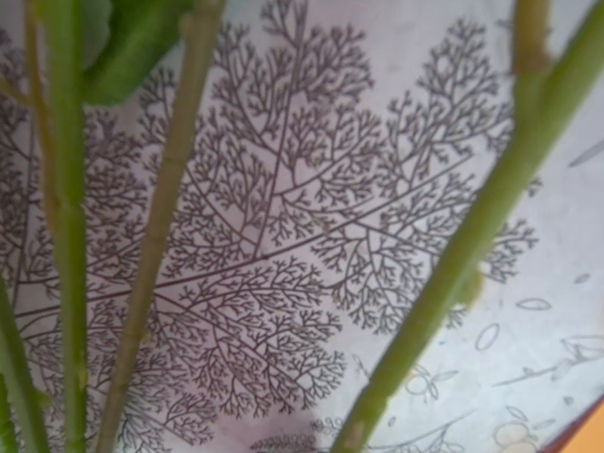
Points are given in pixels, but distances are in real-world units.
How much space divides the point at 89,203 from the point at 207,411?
2.20 inches

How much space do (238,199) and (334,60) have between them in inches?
1.23

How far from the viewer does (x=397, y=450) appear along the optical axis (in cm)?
9.1

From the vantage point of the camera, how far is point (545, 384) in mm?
86

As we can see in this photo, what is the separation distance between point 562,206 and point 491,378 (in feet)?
0.135

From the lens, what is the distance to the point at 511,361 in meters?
0.085

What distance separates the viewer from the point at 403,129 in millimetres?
72

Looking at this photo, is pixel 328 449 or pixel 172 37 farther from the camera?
pixel 328 449

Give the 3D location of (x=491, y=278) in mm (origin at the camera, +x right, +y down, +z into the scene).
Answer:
(43, 11, 80)

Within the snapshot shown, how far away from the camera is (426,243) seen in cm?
7.8

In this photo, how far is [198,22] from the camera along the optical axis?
0.214 feet

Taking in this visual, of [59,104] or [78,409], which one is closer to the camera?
[59,104]

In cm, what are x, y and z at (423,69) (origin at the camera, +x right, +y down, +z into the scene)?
(2.2, -2.7, 7.0)

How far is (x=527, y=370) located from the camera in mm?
85

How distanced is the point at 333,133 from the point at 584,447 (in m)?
0.101

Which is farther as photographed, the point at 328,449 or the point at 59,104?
the point at 328,449

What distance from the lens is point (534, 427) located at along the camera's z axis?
0.293ft

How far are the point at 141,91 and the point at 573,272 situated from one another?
9.8cm

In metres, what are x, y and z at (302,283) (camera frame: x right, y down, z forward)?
(0.000, 0.013, 0.080)

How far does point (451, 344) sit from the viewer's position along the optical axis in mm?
84

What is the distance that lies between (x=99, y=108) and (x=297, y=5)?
0.138 ft
